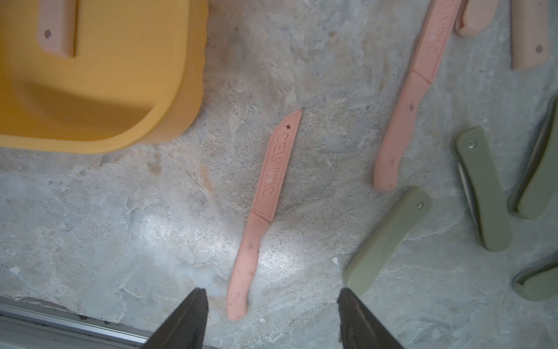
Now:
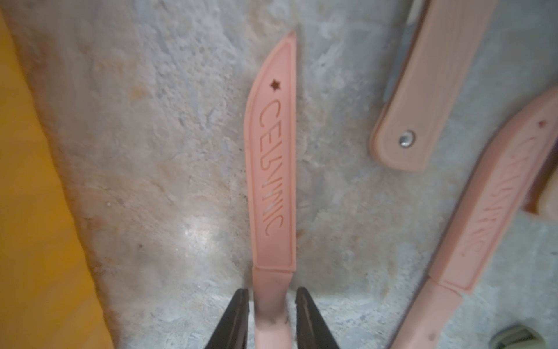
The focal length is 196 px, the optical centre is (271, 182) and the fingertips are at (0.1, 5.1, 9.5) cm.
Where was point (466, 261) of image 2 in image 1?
[427, 59]
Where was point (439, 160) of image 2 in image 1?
out of view
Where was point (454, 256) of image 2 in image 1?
[420, 53]
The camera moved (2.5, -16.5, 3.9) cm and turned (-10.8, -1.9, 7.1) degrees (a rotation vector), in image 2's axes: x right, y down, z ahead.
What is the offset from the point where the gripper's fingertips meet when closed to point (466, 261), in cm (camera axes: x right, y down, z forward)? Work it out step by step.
Match in image 1: (427, 59)
Lens distortion: small
Corrected for the turn = (427, 59) rotated by (10.8, 1.9, -7.1) degrees = (444, -29)
Shift in y = -29 − 261 = -290 px
Pixels from centre = -29 − 182 = -211 px
Depth = (focal length × move down − pixels from centre × move ahead) / shift = (196 × (-16.5) − (-211) × 3.9) / (-290) = (-3234 − (-822.9)) / (-290) = -2411.1 / (-290) = 8.3 cm
Right of the camera ≈ 8.3 cm
Down from the camera ≈ 3.1 cm
From the fingertips = (right, down, depth) − fingertips = (8.3, 3.1, 8.3) − (0.1, 5.1, 9.5) = (8.2, -2.0, -1.2) cm
Is that point where the fingertips would close? no
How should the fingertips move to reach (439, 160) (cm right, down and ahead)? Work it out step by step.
Match in image 1: out of view, so can't triangulate
Depth ≈ 8.2 cm
Right of the camera = (x − centre x) × depth / focal length = (439 − 271) × 8.2 / 196 = 7.0 cm
Down from the camera = (y − centre y) × depth / focal length = (160 − 182) × 8.2 / 196 = -0.9 cm
From the fingertips = (right, down, depth) − fingertips = (7.0, -0.9, 8.2) − (0.1, 5.1, 9.5) = (6.9, -6.0, -1.3) cm
Is that point where the fingertips would close? no
